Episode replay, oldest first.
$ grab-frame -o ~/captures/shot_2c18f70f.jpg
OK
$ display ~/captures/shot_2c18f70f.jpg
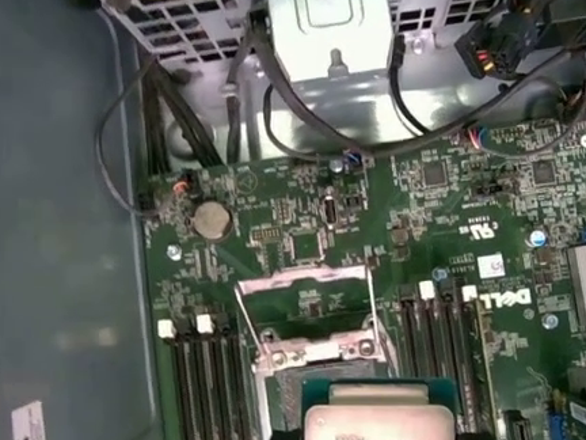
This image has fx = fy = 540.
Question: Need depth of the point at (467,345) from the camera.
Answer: Approx. 271 millimeters

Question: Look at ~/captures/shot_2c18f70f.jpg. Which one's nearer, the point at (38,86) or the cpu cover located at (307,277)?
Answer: The point at (38,86)

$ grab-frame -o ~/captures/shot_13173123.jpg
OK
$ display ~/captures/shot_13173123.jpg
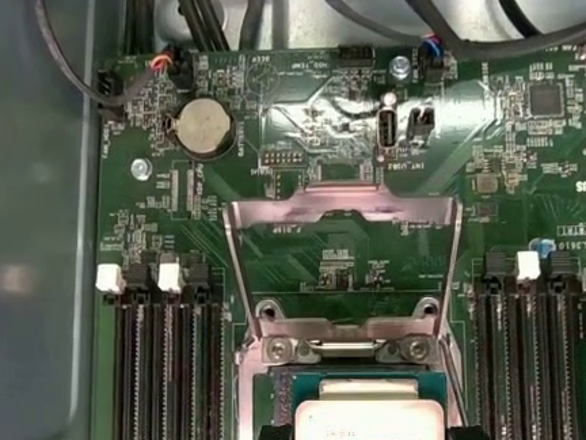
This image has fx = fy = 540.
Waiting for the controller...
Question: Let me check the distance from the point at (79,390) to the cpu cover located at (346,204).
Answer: Approx. 117 millimeters

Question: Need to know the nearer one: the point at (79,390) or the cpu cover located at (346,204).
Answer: The cpu cover located at (346,204)

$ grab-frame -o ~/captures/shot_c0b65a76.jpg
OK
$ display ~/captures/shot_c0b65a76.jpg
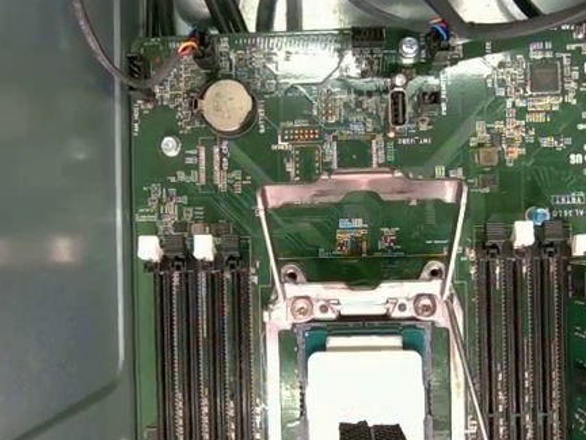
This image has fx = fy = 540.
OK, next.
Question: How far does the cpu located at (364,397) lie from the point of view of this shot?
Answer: Approx. 195 millimeters

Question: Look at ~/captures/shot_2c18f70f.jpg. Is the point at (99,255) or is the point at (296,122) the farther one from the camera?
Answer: The point at (296,122)

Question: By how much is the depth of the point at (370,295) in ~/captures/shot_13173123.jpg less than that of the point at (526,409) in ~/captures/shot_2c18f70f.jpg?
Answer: 82 millimeters

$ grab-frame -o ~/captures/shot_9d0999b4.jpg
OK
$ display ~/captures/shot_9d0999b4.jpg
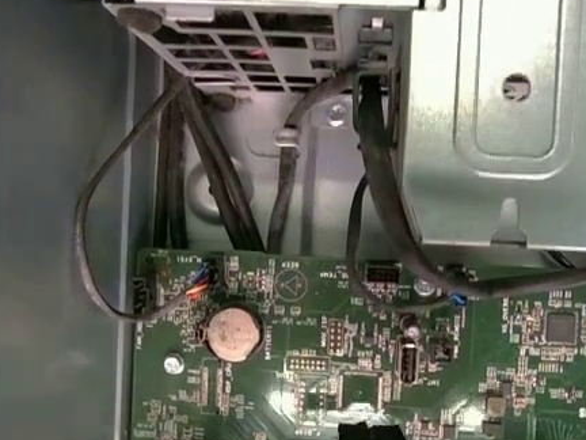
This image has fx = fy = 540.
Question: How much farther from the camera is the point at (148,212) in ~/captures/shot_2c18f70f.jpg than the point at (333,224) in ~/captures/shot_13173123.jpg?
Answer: 109 millimeters

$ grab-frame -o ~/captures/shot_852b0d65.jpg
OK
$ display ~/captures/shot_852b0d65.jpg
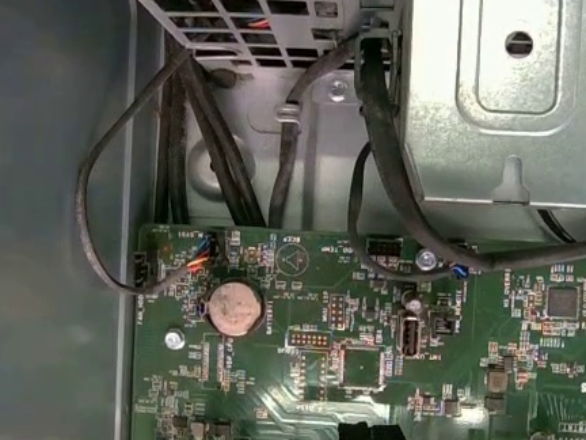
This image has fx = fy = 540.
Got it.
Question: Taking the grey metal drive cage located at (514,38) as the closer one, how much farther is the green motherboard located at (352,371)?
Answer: Approx. 83 millimeters

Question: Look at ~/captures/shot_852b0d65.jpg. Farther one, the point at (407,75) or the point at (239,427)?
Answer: The point at (239,427)

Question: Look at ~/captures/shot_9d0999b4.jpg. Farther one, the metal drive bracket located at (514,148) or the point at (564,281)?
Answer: The point at (564,281)

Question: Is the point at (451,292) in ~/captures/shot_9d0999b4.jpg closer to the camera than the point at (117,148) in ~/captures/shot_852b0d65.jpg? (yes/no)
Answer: Yes

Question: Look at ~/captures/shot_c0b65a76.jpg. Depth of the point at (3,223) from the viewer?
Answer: Approx. 146 millimeters

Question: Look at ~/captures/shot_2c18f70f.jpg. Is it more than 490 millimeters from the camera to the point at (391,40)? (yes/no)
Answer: No

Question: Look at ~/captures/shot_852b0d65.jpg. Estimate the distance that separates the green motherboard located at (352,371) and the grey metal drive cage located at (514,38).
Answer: Approx. 132 millimeters

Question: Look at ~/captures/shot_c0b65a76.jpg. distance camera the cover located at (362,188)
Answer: Approx. 206 millimeters

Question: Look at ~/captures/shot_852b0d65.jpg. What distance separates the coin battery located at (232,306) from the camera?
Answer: Approx. 200 millimeters

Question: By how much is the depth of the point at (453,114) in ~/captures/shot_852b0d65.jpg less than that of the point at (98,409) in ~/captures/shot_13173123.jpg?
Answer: 71 millimeters

